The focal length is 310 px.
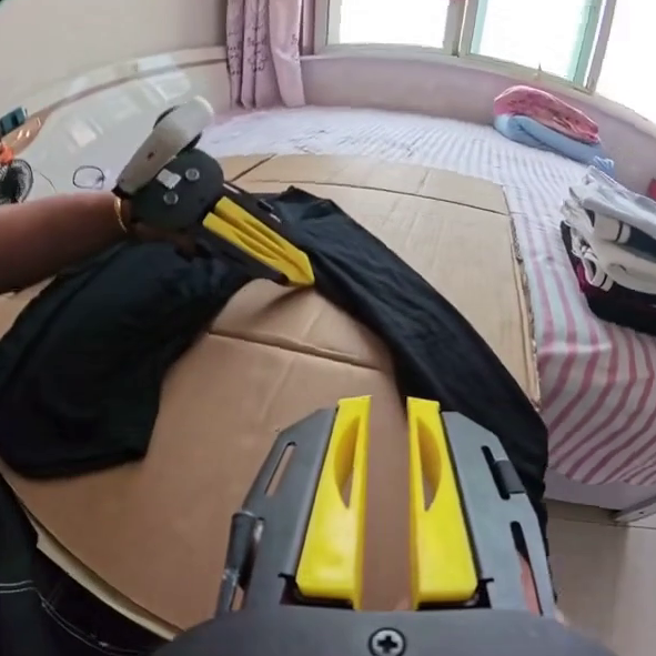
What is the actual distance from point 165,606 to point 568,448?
1.751ft

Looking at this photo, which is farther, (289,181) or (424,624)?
(289,181)

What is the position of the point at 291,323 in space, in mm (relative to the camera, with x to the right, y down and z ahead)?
(-38, -5, 325)

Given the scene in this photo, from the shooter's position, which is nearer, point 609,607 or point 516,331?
point 516,331

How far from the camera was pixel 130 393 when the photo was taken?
0.275 metres

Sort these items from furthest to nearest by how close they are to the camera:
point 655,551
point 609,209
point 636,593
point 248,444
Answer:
1. point 655,551
2. point 636,593
3. point 609,209
4. point 248,444

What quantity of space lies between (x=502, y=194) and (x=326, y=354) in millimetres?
626

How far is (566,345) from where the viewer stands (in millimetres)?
313

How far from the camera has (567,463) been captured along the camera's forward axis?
1.235ft

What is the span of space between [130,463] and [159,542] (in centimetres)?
7.6

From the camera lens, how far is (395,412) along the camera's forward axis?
9.33 inches

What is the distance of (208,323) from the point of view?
33.9cm

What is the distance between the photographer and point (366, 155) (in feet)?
3.024

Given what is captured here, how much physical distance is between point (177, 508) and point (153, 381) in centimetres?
12.9

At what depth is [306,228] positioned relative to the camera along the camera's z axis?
1.565 feet

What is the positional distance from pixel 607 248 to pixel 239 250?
1.461ft

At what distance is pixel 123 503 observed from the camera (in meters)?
0.202

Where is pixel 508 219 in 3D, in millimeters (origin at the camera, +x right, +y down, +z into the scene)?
(330, -226, 526)

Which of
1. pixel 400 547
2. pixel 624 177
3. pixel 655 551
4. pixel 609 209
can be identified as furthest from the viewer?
pixel 624 177

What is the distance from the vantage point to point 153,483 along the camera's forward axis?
213 millimetres

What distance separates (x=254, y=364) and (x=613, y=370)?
1.407 ft

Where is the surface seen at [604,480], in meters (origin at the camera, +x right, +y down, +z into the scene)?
(0.481, 0.243, 0.355)
